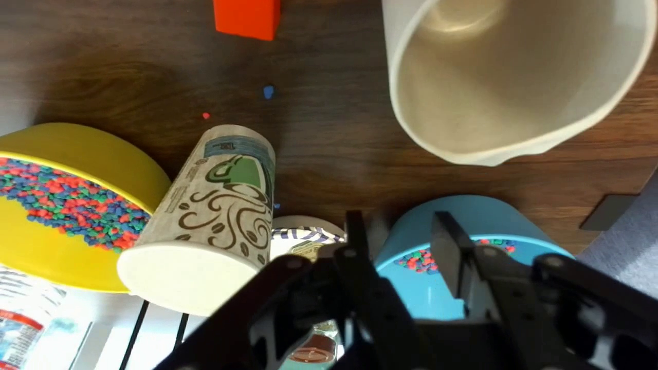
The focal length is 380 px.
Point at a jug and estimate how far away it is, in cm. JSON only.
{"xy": [482, 77], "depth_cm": 17.9}
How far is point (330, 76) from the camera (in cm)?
24.2
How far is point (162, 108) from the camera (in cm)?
26.9
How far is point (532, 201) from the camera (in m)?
0.318
